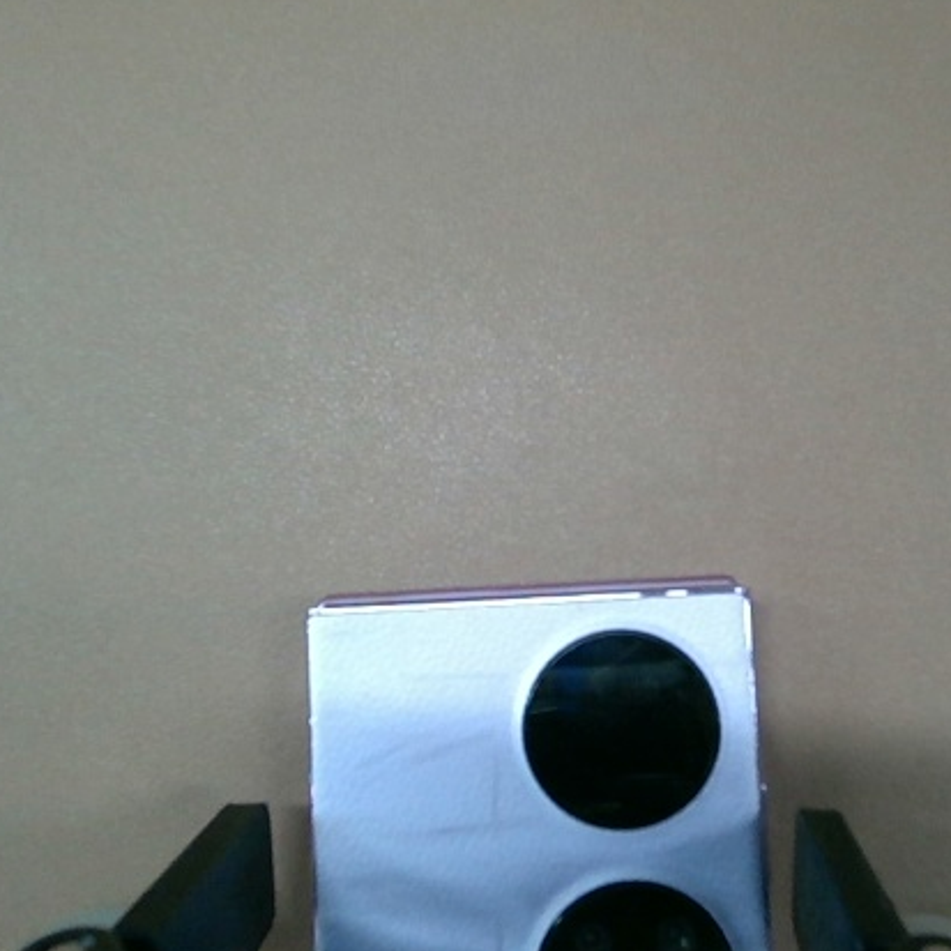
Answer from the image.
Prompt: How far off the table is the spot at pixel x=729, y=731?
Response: 0.016m.

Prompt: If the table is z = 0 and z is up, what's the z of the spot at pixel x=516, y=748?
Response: 0.017m.

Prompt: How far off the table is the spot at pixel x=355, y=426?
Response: 0.000m.

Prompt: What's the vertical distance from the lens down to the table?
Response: 0.167m.

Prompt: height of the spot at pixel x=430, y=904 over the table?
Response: 0.016m.

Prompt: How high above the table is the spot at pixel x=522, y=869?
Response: 0.017m.

